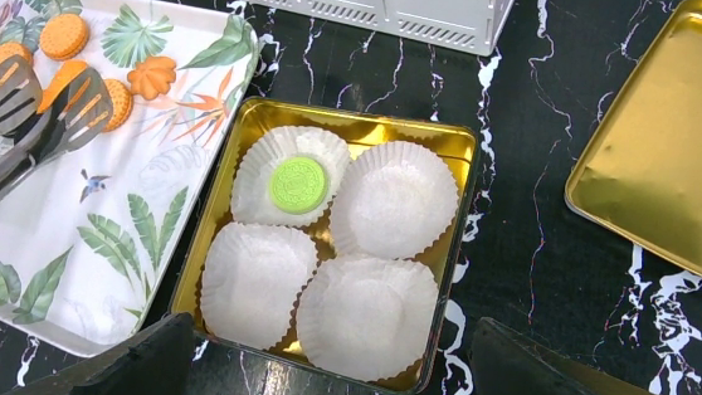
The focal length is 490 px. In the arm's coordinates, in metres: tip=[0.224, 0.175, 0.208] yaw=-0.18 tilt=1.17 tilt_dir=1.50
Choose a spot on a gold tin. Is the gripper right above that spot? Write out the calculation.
Gold tin: at (649, 178)
Spot straight below the gripper: (401, 371)
Error right in the image ≈ 0.166 m
Error up in the image ≈ 0.122 m
Image right, in the arm's axes = (cos(yaw), sin(yaw)) = (cos(-0.18), sin(-0.18)) = (0.984, -0.179)
Image up, in the arm's axes = (-sin(yaw), cos(yaw)) = (0.179, 0.984)
Move = error right × image right + error up × image up = 0.166 × (0.984, -0.179) + 0.122 × (0.179, 0.984) = (0.185, 0.090) m
New position = tip + move = (0.224, 0.175) + (0.185, 0.090) = (0.409, 0.265) m
Length of the move = √(0.185² + 0.090²) = 0.206 m
Lined up (within 0.02 m)? 0.206 ≥ 0.02, so no
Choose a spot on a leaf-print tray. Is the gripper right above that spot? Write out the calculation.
Leaf-print tray: at (66, 263)
Spot straight below the gripper: (401, 371)
Error right in the image ≈ -0.277 m
Error up in the image ≈ 0.096 m
Image right, in the arm's axes = (cos(yaw), sin(yaw)) = (cos(-0.18), sin(-0.18)) = (0.984, -0.179)
Image up, in the arm's axes = (-sin(yaw), cos(yaw)) = (0.179, 0.984)
Move = error right × image right + error up × image up = -0.277 × (0.984, -0.179) + 0.096 × (0.179, 0.984) = (-0.255, 0.144) m
New position = tip + move = (0.224, 0.175) + (-0.255, 0.144) = (-0.031, 0.319) m
Length of the move = √((-0.255)² + 0.144²) = 0.293 m
Lined up (within 0.02 m)? 0.293 ≥ 0.02, so no
